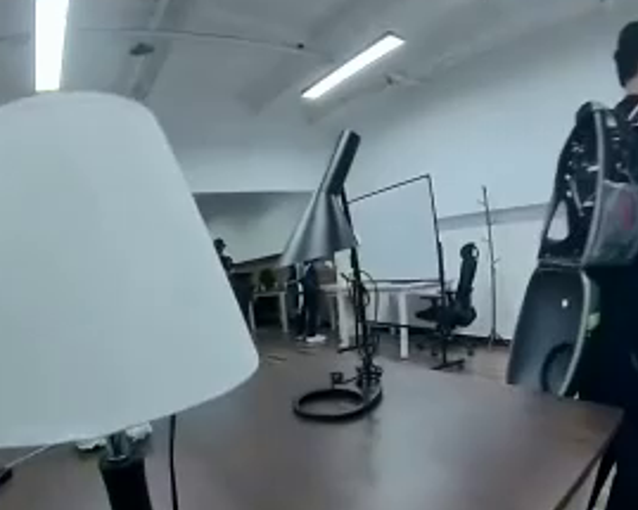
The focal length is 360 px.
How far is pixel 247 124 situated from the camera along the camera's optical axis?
14.806ft

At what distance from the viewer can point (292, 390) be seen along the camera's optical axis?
0.732 m

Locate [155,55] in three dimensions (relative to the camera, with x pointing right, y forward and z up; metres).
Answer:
(-1.324, 3.123, 1.942)

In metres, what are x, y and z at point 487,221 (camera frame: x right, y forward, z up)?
(1.662, 3.831, 0.375)

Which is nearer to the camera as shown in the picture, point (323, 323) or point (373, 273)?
point (373, 273)

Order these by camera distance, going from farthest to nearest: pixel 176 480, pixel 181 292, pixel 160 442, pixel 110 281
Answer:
pixel 160 442 > pixel 176 480 > pixel 181 292 > pixel 110 281

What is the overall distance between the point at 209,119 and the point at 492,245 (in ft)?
10.713

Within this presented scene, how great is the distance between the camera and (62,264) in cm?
12.2

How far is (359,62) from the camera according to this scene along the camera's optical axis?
3.265 meters

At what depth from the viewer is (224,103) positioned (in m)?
4.345

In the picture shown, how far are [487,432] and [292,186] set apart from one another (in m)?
4.450

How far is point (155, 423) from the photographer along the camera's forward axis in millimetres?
549

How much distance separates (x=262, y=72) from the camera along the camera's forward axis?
13.195 ft

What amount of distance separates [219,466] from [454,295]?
11.980 feet

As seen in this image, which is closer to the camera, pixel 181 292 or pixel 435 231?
pixel 181 292

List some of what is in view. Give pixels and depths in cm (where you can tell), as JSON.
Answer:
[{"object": "dark stem", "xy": [119, 489], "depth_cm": 17.9}, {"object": "thin cord", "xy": [171, 466]}]

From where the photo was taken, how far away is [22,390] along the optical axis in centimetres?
9.7

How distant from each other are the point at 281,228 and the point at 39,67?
11.661 feet
